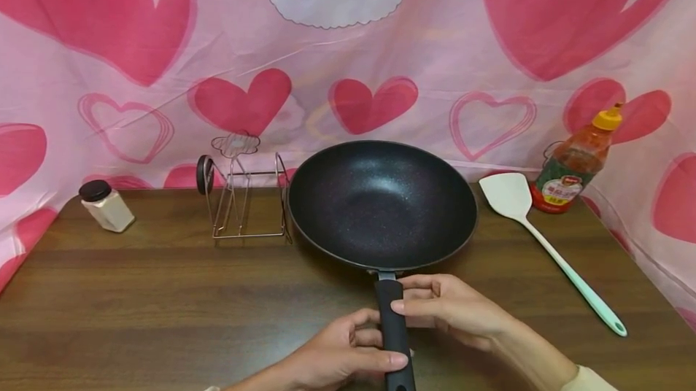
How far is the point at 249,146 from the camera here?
24.66 inches

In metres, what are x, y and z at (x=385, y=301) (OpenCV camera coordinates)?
(0.044, 0.142, 0.422)

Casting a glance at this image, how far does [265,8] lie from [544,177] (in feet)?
1.83

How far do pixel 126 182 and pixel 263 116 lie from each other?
0.32 meters

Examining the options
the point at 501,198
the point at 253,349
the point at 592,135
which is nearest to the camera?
the point at 253,349

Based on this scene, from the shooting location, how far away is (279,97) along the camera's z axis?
542 millimetres

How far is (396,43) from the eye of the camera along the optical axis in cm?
49.6

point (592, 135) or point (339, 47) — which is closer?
point (339, 47)

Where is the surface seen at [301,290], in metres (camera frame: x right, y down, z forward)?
(-0.072, 0.161, 0.527)

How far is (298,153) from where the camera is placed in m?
0.66

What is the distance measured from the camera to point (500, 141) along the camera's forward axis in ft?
2.14

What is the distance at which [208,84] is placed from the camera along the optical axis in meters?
0.48

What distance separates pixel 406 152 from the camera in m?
0.67

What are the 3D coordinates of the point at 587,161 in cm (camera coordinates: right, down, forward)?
(39.2, -6.4, 58.0)

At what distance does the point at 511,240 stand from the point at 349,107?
1.247 feet

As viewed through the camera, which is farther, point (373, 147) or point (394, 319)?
point (373, 147)

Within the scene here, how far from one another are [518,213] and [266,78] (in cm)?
51.7

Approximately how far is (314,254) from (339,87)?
0.32 metres

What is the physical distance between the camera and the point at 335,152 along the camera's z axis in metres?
0.70

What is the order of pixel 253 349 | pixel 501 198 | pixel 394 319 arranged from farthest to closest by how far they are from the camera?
pixel 501 198, pixel 253 349, pixel 394 319

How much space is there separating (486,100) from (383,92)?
0.18 metres

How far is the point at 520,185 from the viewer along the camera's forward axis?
2.180ft

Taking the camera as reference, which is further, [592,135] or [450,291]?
[592,135]
